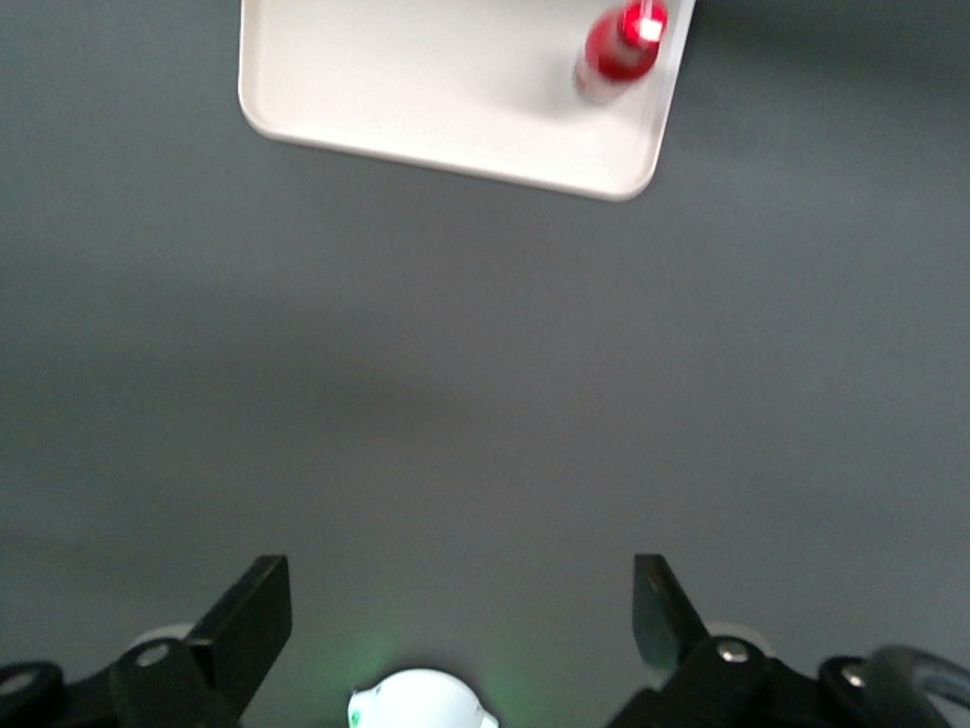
Determine whether the bottle is within 0.7 m of the end-effector fingertips.
a. No
b. Yes
b.
